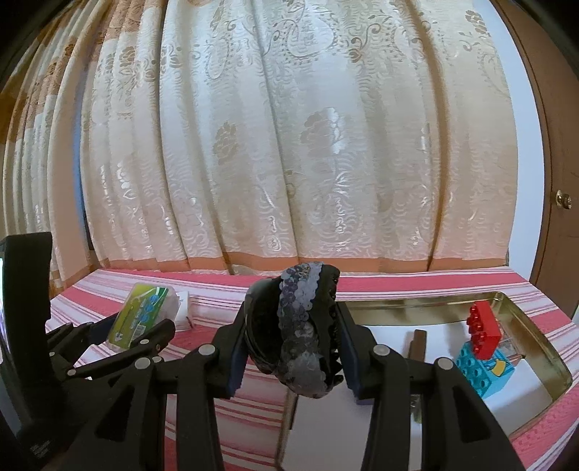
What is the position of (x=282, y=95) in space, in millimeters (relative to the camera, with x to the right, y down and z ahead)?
(-18, -277, 331)

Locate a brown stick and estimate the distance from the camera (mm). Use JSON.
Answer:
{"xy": [418, 344], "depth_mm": 191}

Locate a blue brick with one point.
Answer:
(478, 370)

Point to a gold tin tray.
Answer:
(544,353)

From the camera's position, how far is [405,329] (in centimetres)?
24.4

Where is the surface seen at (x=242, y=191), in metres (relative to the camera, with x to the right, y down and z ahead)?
(-0.090, -0.106, 0.391)

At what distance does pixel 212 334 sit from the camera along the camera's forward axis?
0.908ft

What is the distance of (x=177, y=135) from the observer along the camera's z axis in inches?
13.39

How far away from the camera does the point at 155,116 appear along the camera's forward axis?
32.9cm

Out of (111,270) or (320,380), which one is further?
(111,270)

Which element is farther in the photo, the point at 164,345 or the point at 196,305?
the point at 196,305

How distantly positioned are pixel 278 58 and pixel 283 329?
1.505ft

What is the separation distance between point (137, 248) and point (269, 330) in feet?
1.75

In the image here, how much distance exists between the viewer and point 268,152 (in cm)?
35.0

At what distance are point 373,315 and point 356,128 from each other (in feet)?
0.95

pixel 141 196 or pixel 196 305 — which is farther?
pixel 141 196

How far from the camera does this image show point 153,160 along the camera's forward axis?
14.29 inches

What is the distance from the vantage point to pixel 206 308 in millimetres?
336

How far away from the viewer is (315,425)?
0.14 meters

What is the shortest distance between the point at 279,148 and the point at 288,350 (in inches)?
13.87

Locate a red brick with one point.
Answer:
(483,328)
